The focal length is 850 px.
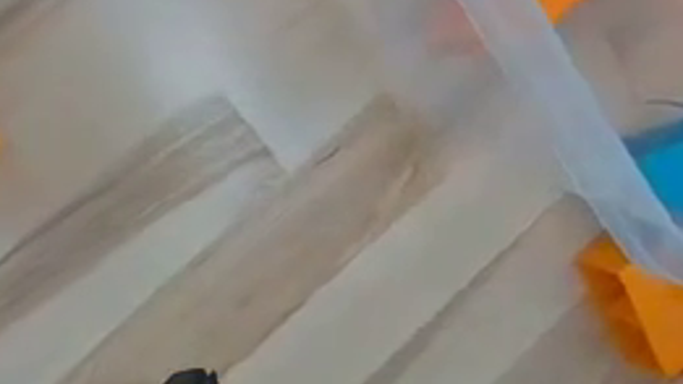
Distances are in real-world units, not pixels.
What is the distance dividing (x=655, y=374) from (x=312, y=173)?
0.21 meters

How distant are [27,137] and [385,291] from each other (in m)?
0.14

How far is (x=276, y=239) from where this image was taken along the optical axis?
12.47 inches

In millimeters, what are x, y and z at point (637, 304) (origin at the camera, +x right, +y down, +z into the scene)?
(126, 48, 350)

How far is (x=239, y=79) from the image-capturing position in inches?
11.89

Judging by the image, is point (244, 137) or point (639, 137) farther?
point (639, 137)

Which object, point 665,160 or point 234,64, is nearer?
point 234,64

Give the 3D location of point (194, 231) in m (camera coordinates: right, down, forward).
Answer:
(-0.051, 0.014, 0.305)

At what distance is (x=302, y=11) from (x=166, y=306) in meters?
0.12

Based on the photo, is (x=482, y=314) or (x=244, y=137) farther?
(x=482, y=314)

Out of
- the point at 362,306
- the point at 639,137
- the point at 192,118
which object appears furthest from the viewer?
the point at 639,137

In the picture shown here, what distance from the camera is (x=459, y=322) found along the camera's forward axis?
0.35m

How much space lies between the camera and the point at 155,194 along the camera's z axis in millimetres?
298

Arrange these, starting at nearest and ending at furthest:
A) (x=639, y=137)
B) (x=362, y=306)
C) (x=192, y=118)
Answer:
(x=192, y=118) → (x=362, y=306) → (x=639, y=137)

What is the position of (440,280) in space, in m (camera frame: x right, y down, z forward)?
(0.041, 0.037, 0.345)

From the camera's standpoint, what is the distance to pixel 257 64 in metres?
0.30

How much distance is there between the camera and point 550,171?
1.166 ft

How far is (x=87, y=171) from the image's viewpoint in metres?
0.29

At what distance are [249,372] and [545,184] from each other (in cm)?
14.5

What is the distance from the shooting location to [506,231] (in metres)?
0.35

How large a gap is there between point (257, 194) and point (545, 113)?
15.1 cm

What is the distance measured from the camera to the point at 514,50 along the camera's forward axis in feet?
0.57

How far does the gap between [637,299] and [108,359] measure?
213mm
